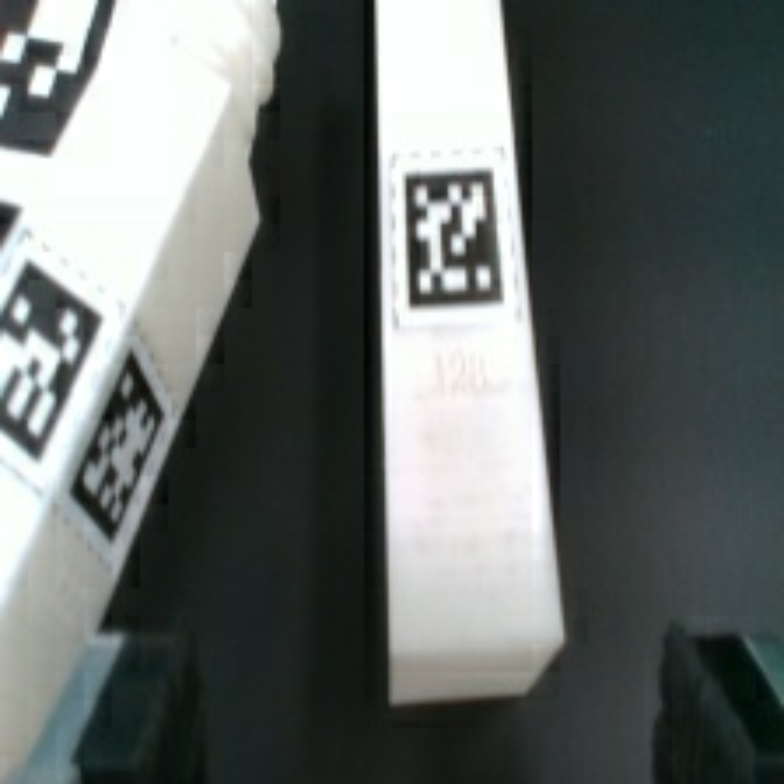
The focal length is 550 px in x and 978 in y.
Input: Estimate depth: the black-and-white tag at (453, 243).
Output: 0.118 m
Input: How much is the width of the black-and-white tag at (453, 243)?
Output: 0.025 m
